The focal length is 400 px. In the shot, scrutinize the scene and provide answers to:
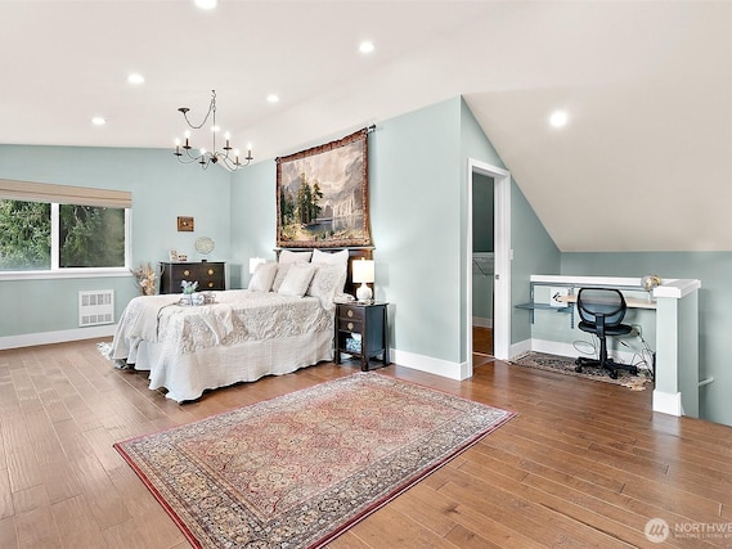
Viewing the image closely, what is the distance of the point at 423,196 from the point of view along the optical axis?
4115 mm

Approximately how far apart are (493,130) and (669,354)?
251cm

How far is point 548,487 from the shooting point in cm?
205

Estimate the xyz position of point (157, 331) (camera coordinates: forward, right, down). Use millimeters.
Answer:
(3583, -1896, 514)

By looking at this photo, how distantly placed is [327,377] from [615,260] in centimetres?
391

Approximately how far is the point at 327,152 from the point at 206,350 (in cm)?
290

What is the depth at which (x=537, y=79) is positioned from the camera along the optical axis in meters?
3.42

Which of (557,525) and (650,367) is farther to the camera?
(650,367)

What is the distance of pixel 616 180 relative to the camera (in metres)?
4.07

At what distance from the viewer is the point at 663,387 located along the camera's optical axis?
3.09 metres

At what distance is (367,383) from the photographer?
145 inches

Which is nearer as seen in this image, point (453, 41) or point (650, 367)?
point (453, 41)

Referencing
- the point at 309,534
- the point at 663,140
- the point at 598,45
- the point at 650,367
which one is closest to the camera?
the point at 309,534

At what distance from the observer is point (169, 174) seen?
6.29 metres

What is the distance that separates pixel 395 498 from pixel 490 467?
24.6 inches

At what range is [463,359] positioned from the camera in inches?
154

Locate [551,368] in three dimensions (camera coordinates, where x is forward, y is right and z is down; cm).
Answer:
(427, 192, 98)

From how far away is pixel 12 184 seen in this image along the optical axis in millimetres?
4881

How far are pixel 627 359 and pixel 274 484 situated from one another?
4151mm

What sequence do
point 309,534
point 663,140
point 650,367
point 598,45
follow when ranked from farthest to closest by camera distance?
point 650,367
point 663,140
point 598,45
point 309,534

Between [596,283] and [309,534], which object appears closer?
[309,534]

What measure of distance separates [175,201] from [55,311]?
2.31 metres

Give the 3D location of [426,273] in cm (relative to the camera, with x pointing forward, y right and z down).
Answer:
(412, 61, -1)
